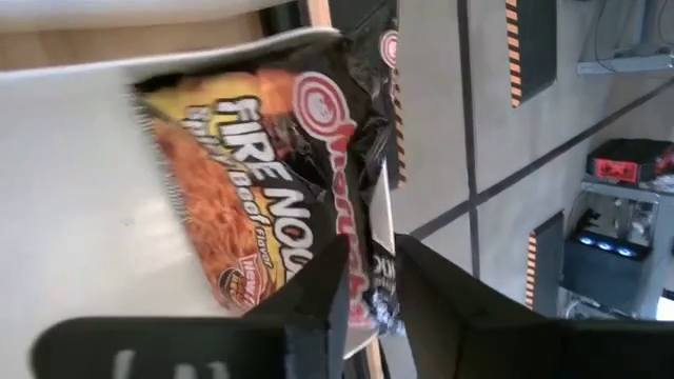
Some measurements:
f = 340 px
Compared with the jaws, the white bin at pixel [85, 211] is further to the left in the image.
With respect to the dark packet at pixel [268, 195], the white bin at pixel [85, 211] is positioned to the left in the frame.
